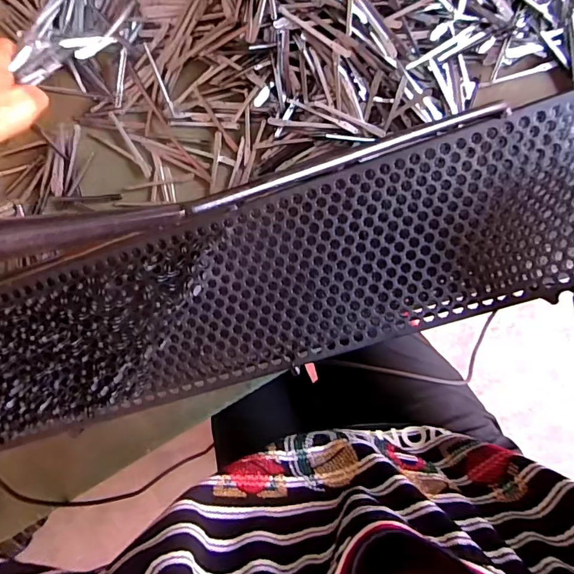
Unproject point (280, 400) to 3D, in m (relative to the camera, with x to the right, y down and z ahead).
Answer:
(-0.009, 0.141, 0.578)

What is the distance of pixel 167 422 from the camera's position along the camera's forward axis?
482 mm

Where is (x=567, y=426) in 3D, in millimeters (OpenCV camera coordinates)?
(645, 318, 1087)

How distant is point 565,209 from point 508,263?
0.185ft

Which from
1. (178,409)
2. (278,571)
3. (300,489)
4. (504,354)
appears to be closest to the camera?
(278,571)

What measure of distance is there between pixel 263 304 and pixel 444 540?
0.205m

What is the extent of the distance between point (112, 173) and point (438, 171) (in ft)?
0.974

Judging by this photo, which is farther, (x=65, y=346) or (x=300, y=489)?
(x=65, y=346)

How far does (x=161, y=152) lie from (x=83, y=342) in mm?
184

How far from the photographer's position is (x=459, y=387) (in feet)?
1.698

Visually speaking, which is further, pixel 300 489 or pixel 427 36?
pixel 427 36

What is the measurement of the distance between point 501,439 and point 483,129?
351 mm

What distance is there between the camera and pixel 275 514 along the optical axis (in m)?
0.271

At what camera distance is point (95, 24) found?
38.4cm

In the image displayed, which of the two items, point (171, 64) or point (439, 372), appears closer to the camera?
point (171, 64)

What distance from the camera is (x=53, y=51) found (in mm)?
348

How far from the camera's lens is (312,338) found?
38.1 centimetres

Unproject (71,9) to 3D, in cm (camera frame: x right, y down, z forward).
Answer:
(-18.7, -24.1, 37.2)

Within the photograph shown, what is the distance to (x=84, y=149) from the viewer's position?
0.421 meters

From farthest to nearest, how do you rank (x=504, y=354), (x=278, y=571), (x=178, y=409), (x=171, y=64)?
1. (x=504, y=354)
2. (x=178, y=409)
3. (x=171, y=64)
4. (x=278, y=571)

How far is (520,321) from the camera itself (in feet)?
3.397

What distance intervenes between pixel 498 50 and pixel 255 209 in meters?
0.237

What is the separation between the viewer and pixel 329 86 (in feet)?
1.239
